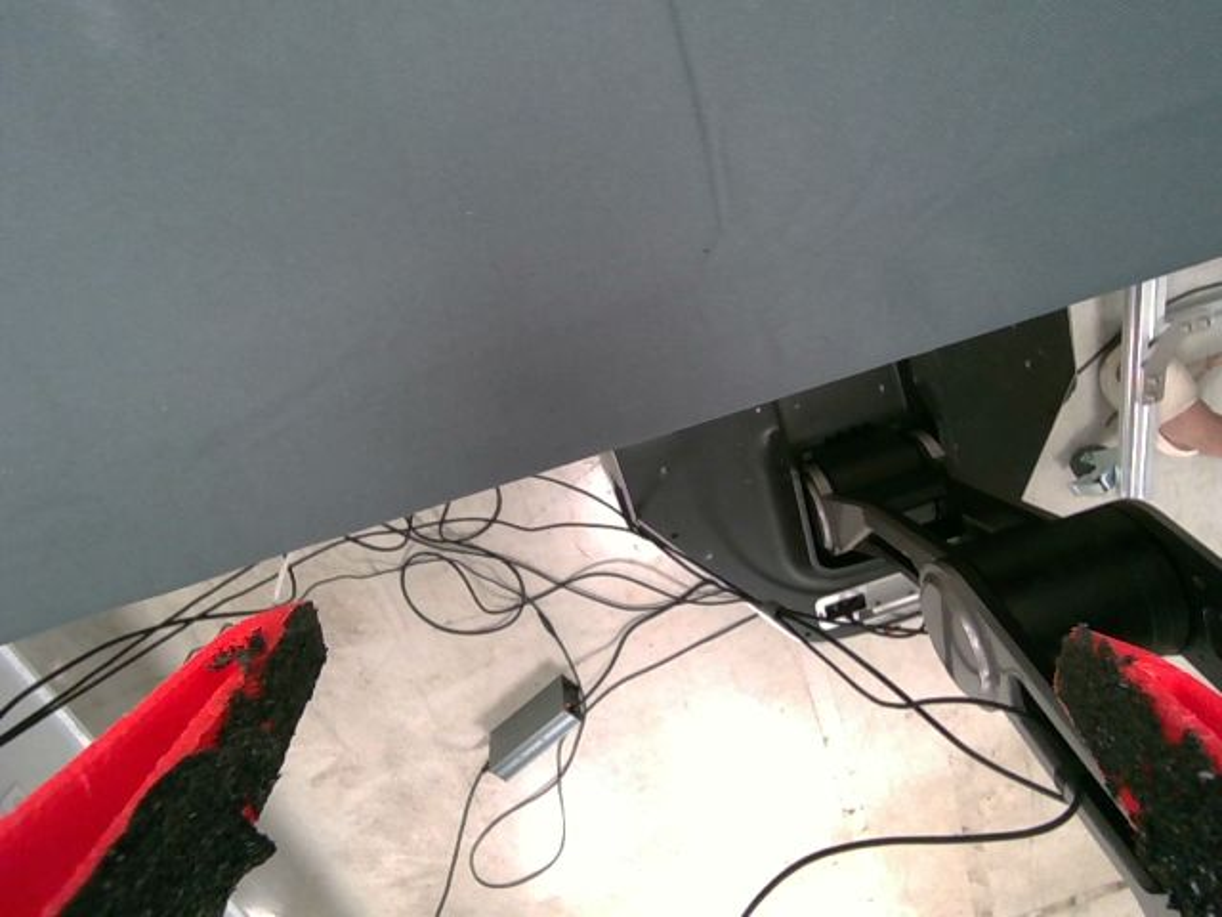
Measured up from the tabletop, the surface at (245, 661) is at 0.212 m.
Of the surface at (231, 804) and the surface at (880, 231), the surface at (880, 231) is lower.
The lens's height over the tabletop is 0.281 m.
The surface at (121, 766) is 0.224 m above the tabletop.
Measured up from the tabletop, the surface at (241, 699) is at 0.216 m.
